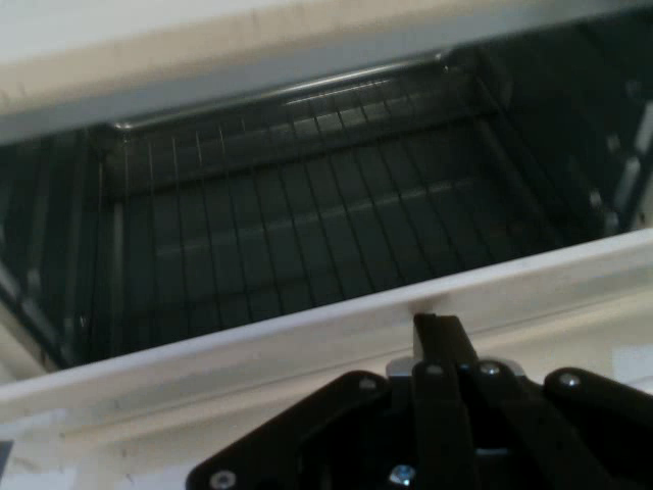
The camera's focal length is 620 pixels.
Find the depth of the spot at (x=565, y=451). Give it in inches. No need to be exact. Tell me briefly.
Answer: Seen from the camera, the spot at (x=565, y=451) lies at a depth of 4 inches.
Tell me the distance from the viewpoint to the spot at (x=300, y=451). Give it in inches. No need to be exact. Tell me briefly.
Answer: In this image, the depth of the spot at (x=300, y=451) is roughly 4 inches.
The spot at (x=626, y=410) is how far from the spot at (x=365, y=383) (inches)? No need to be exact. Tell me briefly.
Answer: As the crow flies, the spot at (x=365, y=383) to the spot at (x=626, y=410) is 2 inches.
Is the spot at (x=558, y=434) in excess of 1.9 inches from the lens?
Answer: yes
